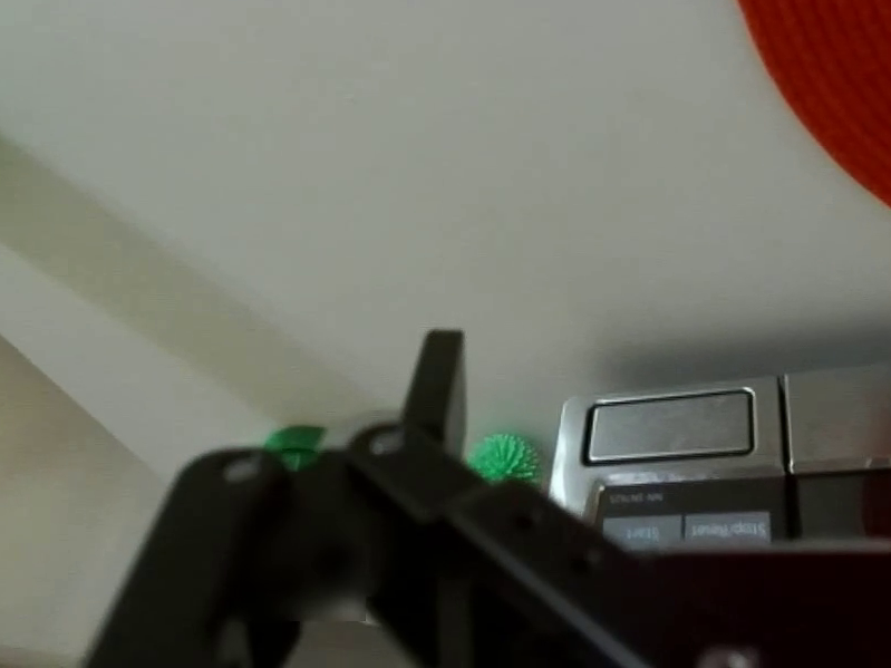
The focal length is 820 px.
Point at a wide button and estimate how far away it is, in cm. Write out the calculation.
Pixel: (671, 426)
Edges: (587, 433), (753, 421)
Span in the image = √((753 - 587)² + (433 - 421)²) = 166 px
True span ≈ 6.3 cm
Distance from the camera = focal length · true span / span in the image = 820 · 6.3 / 166 = 31.1 cm
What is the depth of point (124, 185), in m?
0.33
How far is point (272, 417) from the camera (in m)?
0.44
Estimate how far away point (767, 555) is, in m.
0.10
